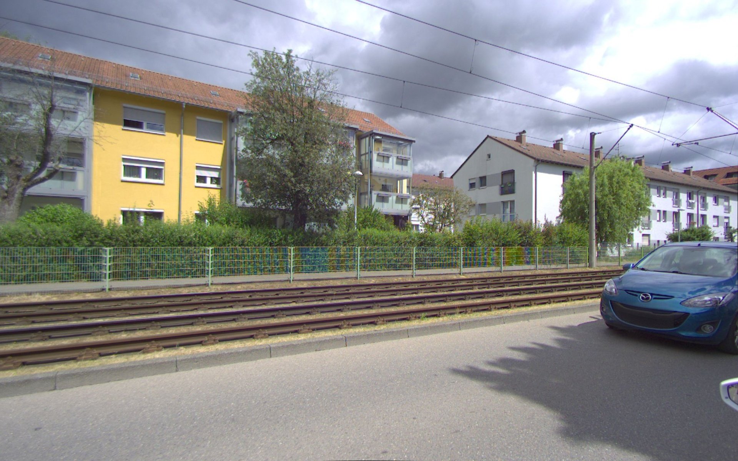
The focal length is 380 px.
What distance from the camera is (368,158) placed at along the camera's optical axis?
24845 millimetres

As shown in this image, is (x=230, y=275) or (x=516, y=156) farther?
(x=516, y=156)

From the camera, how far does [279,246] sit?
1469 cm

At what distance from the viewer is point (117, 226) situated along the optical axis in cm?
1213

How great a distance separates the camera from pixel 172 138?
2094 cm

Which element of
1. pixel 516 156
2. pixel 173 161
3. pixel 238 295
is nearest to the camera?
pixel 238 295

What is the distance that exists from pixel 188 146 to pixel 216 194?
2915 mm

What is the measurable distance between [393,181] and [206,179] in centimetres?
1277

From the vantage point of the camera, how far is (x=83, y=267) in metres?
9.77

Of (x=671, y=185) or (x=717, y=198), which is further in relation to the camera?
(x=717, y=198)

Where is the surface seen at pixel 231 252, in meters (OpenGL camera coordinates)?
(-5.09, -0.67, -13.78)

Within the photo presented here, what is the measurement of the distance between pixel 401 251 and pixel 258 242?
6529 mm

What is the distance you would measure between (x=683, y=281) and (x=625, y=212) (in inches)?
1183

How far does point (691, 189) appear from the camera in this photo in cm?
4864

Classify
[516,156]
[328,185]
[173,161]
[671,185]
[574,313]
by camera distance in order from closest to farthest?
[574,313], [328,185], [173,161], [516,156], [671,185]

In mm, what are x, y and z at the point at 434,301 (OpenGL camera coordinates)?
(1509, -1588, -9167)

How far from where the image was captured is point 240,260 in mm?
14011

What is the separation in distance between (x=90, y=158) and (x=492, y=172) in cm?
3263

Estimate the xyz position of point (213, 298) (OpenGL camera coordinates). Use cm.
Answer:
(-362, -143, -866)

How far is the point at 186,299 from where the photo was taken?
8370 millimetres

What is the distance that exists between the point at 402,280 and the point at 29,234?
1133 centimetres

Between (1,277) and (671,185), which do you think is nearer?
(1,277)

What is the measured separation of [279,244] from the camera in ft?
48.5
